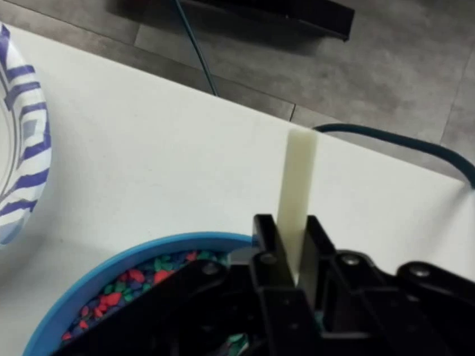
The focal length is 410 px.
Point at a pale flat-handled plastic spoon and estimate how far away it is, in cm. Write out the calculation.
Pixel: (300, 157)
Edges: (278, 200), (309, 204)
Apparent span = sqrt((309 - 278)**2 + (204 - 200)**2) = 31 px
Real span ~ 1.1 cm
Distance from the camera = focal length * real span / apparent span = 410 * 1.1 / 31 = 14.5 cm
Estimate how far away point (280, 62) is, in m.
1.106
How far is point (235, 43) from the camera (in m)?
1.081
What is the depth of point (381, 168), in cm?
27.0
